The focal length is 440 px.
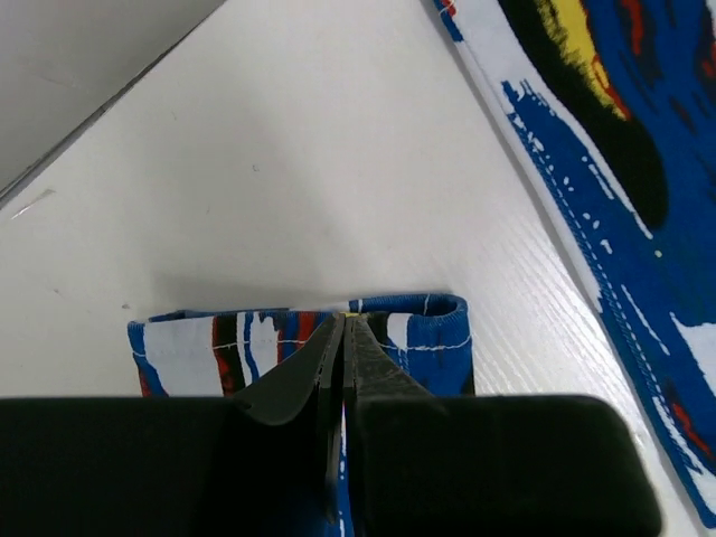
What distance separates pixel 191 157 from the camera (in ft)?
0.612

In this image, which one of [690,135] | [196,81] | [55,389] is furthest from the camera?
[55,389]

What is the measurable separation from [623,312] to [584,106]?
0.078 meters

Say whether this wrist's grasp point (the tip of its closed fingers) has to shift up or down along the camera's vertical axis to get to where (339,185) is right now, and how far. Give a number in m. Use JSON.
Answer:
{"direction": "up", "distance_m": 0.053}

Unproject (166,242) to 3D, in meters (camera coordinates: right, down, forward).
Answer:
(-0.086, -0.014, 0.193)

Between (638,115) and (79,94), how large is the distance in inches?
9.13

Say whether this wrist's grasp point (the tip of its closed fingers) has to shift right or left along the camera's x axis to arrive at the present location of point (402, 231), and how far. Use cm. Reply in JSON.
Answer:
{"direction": "right", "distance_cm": 2.2}

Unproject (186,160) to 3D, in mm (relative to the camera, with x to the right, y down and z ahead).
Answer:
(-75, -49, 187)

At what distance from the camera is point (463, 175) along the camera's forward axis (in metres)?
0.172

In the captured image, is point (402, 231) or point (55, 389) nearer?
point (402, 231)

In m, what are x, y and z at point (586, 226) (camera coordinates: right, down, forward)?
(0.085, -0.018, 0.163)

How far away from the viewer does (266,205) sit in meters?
0.184

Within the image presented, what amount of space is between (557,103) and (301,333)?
0.132m

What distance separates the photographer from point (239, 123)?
18.2 centimetres

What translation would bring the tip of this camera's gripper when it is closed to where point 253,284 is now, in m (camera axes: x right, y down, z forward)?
(-0.041, -0.012, 0.039)

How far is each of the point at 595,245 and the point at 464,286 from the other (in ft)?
0.166

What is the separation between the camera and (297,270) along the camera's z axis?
0.186m

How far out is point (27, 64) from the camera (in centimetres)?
17.8

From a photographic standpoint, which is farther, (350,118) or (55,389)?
(55,389)

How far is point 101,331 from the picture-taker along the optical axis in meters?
0.202

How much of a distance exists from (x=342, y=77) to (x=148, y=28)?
3.58 inches

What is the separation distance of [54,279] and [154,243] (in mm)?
55

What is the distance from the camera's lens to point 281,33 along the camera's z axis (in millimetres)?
176

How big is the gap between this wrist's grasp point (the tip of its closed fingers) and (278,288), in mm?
49

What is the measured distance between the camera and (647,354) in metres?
0.167

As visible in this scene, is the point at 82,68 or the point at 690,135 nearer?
the point at 690,135

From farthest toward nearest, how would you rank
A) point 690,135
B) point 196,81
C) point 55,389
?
point 55,389 > point 196,81 > point 690,135
